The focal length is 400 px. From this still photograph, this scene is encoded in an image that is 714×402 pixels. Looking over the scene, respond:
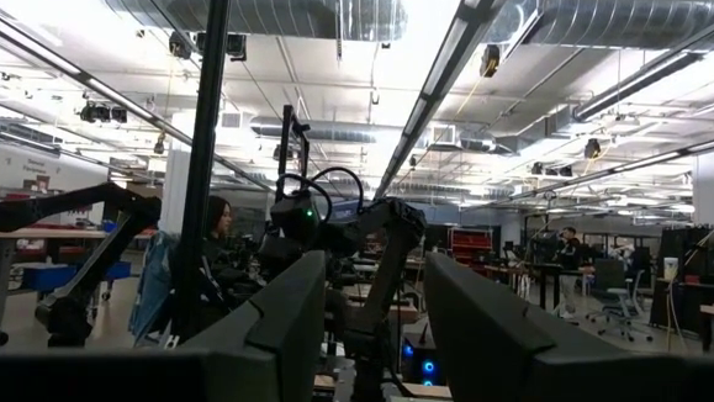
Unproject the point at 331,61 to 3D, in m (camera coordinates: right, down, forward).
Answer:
(-0.237, -1.264, 3.599)

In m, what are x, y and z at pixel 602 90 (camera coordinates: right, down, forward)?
(2.420, -1.090, 4.011)

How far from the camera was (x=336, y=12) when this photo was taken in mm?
2374

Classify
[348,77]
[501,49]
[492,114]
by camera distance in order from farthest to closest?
1. [492,114]
2. [348,77]
3. [501,49]

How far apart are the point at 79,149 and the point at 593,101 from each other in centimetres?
612.0

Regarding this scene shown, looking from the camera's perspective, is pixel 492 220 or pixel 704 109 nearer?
pixel 704 109

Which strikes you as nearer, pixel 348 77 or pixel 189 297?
pixel 189 297

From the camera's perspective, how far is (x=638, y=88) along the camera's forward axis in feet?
11.314

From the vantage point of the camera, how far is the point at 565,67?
11.811ft

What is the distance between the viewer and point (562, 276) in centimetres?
559.9

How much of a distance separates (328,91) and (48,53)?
2.597m

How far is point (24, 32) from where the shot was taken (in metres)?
3.242

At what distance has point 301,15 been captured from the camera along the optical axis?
7.900 feet

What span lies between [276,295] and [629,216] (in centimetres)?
643.8

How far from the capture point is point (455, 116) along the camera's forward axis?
4.913 metres

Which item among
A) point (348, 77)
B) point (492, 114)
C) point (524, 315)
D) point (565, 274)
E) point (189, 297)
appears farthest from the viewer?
point (565, 274)

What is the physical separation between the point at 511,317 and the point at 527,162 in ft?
19.386

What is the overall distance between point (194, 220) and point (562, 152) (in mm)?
5451

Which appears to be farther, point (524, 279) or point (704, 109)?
point (524, 279)

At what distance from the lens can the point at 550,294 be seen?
5.675 meters

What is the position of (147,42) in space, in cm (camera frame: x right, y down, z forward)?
(-184.4, -139.3, 342.2)

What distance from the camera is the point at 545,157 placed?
544.4cm

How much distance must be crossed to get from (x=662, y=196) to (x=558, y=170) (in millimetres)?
1328
